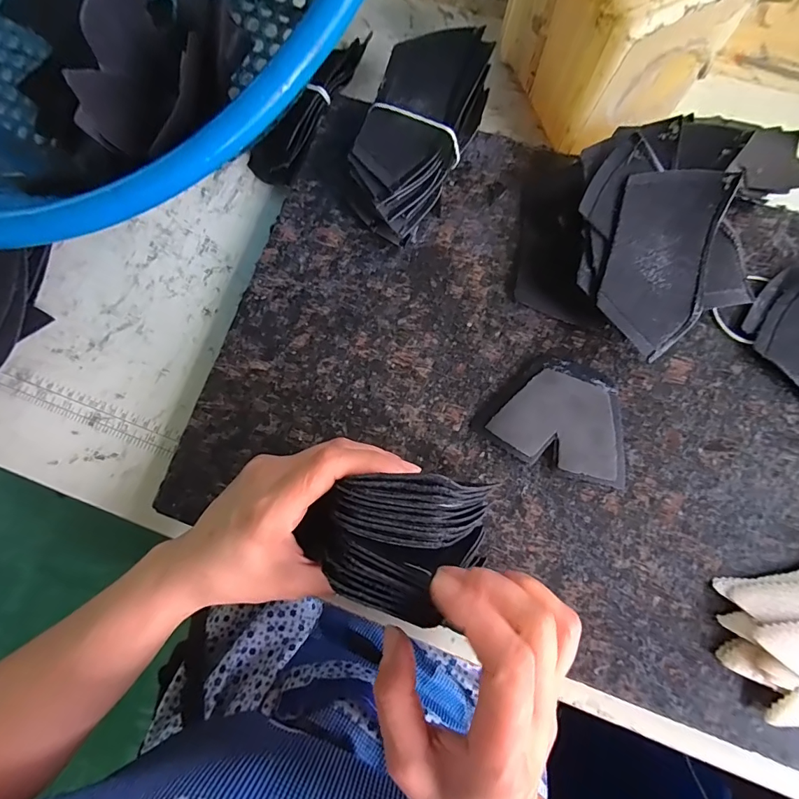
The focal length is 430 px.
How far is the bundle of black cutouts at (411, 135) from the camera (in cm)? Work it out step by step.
Edges: (475, 27), (385, 239)
Actual span: about 17.0 cm
Span in pixels = sqrt((475 - 385)^2 + (239 - 27)^2) = 230 px
Depth = focal length * actual span / span in pixels = 430 * 17.0 / 230 = 31.8 cm
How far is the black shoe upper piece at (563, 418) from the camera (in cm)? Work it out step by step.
Edges: (485, 425), (620, 425)
Actual span: about 9.2 cm
Span in pixels = 620 - 485 = 135 px
Depth = focal length * actual span / span in pixels = 430 * 9.2 / 135 = 29.3 cm
